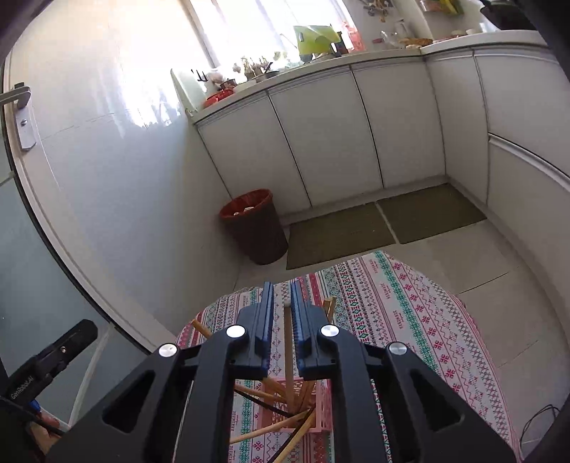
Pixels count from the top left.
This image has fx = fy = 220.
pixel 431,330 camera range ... 27.9 cm.
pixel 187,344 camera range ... 45.0 cm.
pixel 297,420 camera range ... 19.2 cm.
